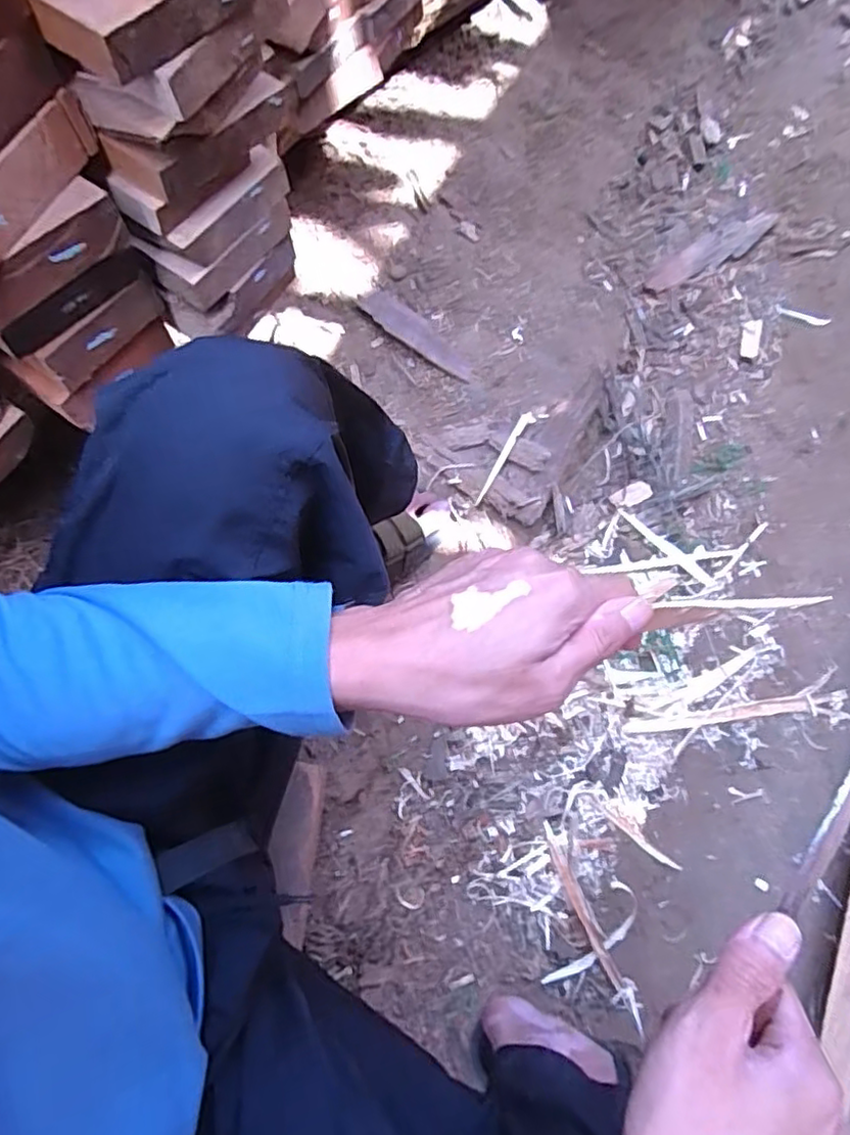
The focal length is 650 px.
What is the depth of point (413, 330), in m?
0.905
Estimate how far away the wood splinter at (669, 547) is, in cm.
89.7
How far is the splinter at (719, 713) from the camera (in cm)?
79.6
